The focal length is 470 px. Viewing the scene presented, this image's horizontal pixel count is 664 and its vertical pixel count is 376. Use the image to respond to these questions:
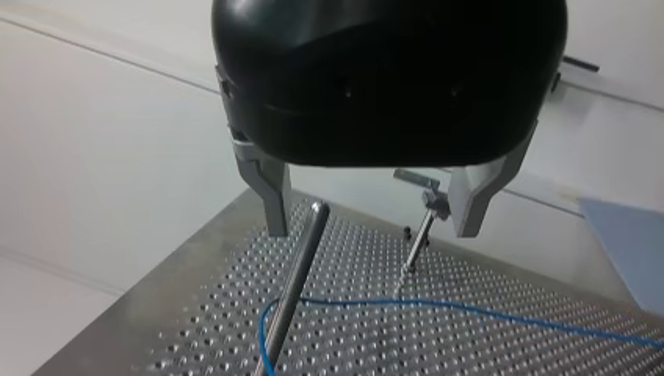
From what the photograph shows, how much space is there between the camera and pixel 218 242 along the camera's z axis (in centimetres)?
52.3

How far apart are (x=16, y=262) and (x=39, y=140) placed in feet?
1.277

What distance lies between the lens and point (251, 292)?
45.5 cm

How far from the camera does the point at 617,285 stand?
120.6 cm

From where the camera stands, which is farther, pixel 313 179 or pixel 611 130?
pixel 611 130

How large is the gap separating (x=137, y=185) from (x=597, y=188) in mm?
1309

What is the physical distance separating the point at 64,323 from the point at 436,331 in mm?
1134

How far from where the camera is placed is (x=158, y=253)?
1365mm

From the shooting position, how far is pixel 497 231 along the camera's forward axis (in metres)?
1.205

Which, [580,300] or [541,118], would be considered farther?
[541,118]

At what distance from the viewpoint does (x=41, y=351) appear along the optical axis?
115.1cm

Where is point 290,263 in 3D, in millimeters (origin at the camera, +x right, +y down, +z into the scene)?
(-53, 68, 532)

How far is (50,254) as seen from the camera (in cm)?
141.2

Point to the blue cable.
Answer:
(470, 307)

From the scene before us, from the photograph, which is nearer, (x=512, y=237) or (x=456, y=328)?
(x=456, y=328)

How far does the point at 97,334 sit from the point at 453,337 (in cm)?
33.3

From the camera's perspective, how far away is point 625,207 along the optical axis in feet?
3.994

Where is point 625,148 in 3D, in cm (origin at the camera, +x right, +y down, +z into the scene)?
(81.2, -15.5, 134.6)

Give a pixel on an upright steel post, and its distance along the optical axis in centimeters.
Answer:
[299,282], 28.3 centimeters
